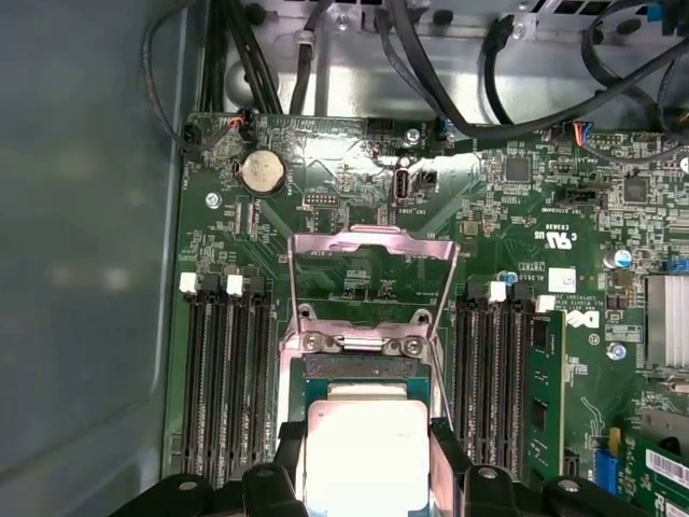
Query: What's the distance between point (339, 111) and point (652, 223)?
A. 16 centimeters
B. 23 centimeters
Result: A. 16 centimeters
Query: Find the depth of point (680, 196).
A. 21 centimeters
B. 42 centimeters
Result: A. 21 centimeters
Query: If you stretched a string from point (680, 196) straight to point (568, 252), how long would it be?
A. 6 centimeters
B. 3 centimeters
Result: A. 6 centimeters
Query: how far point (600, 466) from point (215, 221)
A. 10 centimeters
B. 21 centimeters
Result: B. 21 centimeters
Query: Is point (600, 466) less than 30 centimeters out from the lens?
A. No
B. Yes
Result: B. Yes
